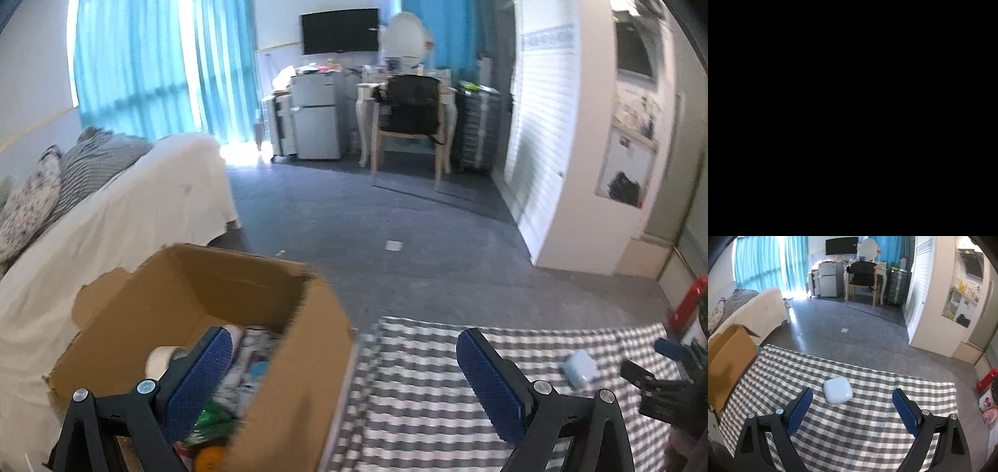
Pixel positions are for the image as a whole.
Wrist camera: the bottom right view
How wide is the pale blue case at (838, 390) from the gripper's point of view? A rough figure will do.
About 5 cm.

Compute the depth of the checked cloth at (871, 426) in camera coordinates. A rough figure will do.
Roughly 16 cm from the viewpoint.

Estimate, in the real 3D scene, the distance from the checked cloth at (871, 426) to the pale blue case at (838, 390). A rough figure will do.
Best guess: 8 cm.

